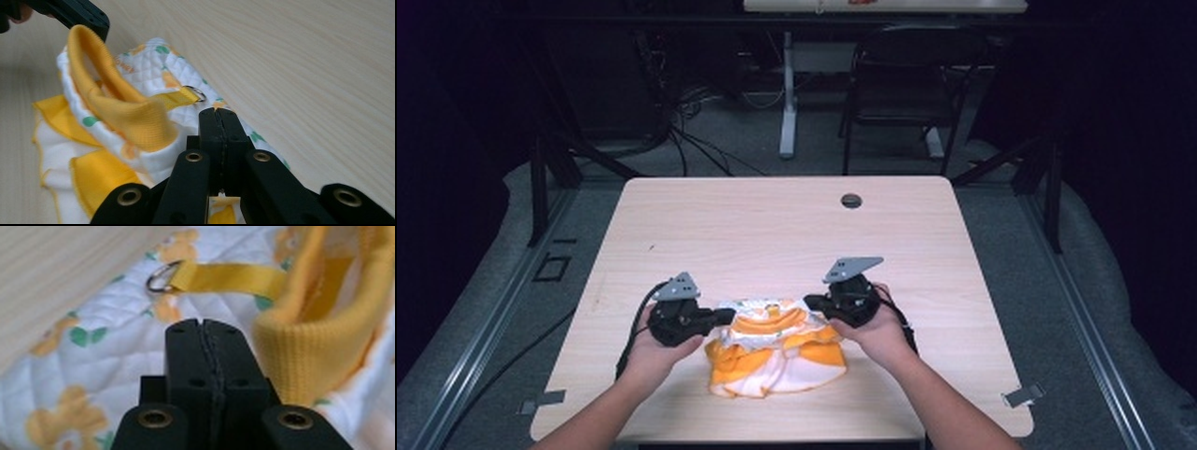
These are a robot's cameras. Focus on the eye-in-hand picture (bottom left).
Q: What distance separates the spot at pixel column 24, row 415 from the camera? Give it in centimeters.
A: 14.9
Q: Report the point-to-point distance between the spot at pixel column 8, row 227 and the spot at pixel column 24, row 415. Give it in centimeters.
A: 12.5
Q: How far is the spot at pixel column 10, row 266 away from the spot at pixel column 17, row 350? Give it in centimeters.
A: 5.3
